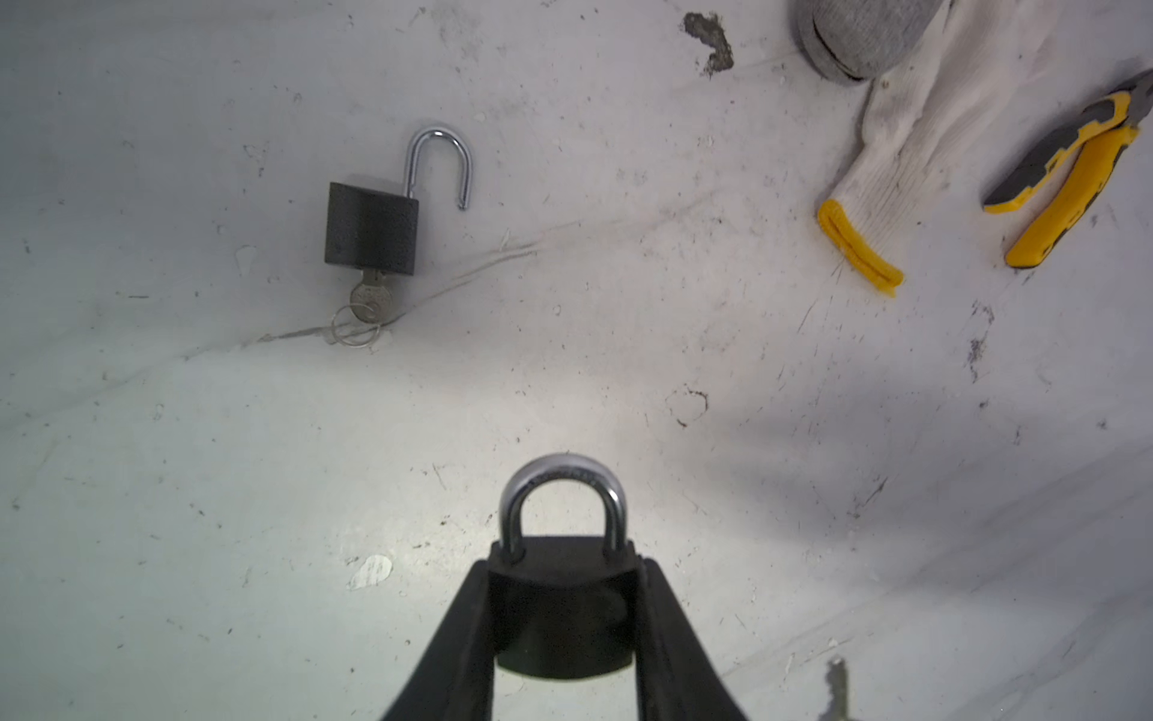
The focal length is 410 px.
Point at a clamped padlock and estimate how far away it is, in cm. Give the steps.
Position in the image: (566, 607)
Endpoints: (564, 454), (564, 678)
Apparent size = 678 - 454 = 224 px
Physical size ≈ 4.5 cm
Distance = focal length · physical size / apparent size = 410 · 4.5 / 224 = 8.2 cm
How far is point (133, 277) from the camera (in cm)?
14.7
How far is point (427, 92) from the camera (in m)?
0.17
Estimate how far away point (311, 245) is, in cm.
16.1
